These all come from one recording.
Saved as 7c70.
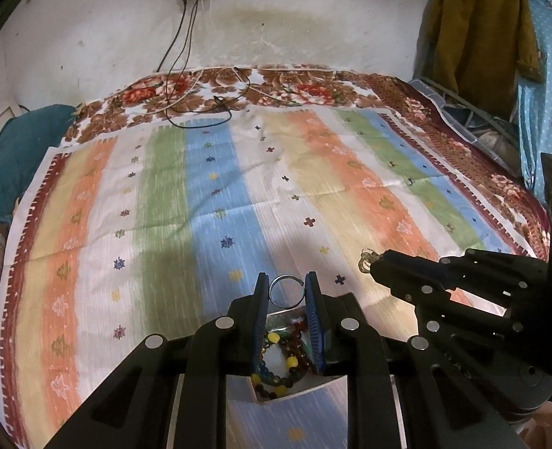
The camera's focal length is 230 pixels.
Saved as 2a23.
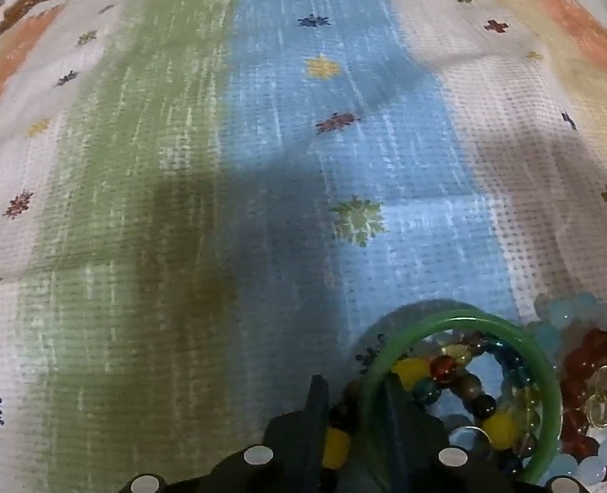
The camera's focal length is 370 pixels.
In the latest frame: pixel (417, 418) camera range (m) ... 0.085
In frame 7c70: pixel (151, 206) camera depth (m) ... 0.391
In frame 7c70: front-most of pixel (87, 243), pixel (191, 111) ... pixel (87, 243)
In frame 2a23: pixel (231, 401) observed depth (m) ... 0.120
